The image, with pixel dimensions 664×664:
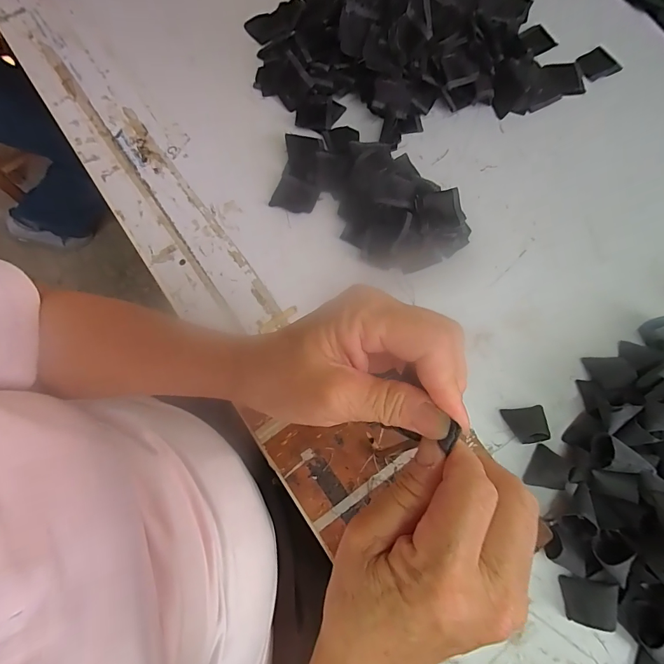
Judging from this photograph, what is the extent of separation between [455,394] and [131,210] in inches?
18.52

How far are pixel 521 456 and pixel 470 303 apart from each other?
168 millimetres

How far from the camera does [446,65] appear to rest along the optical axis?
18.67 inches

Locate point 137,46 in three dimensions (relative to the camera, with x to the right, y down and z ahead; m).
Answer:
(-0.286, -0.420, 0.551)

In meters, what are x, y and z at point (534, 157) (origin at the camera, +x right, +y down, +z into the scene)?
(0.269, -0.232, 0.497)

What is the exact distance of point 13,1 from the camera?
59.7 centimetres

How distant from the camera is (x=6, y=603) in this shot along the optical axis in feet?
0.488

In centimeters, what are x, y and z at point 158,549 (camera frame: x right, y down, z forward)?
(-11.0, 13.8, 23.7)

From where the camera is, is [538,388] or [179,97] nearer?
[538,388]

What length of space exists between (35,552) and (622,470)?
416 mm

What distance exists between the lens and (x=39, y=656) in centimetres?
15.2

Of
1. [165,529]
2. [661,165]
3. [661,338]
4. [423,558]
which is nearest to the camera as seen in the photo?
[423,558]

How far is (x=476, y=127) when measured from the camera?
511 mm

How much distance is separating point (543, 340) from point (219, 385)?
1.206 feet

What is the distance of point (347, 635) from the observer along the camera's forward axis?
0.148 metres

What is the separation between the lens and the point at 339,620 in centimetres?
15.3

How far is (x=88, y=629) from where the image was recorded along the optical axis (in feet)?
0.567

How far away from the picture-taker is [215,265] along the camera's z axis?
0.444 m

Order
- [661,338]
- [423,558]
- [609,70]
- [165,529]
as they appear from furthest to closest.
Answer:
[609,70], [661,338], [165,529], [423,558]

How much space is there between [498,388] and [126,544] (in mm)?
353

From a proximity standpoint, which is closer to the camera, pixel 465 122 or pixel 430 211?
pixel 430 211

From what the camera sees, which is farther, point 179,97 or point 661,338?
point 179,97

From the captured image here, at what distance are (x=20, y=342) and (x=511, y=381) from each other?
42.5 centimetres
